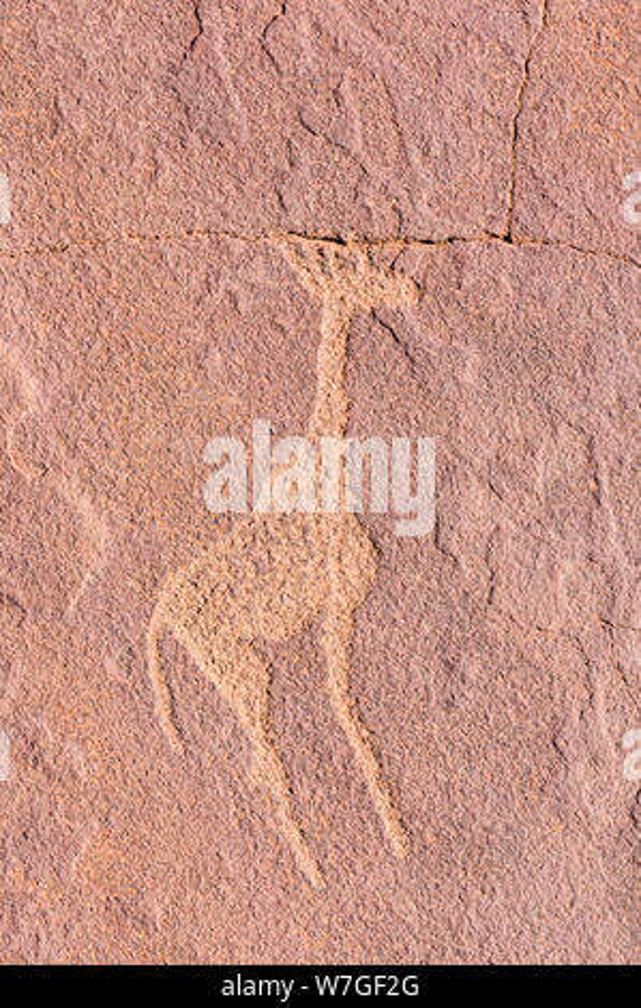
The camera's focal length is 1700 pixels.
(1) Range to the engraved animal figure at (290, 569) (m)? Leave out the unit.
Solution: 1.036
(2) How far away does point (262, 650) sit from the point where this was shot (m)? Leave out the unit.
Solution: 1.035
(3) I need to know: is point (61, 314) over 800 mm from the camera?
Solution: Yes.
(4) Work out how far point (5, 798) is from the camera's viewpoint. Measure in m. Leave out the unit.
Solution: 1.039
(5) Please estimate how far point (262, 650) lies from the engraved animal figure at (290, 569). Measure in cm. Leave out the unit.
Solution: 5.2
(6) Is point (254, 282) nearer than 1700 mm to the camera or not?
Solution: Yes.
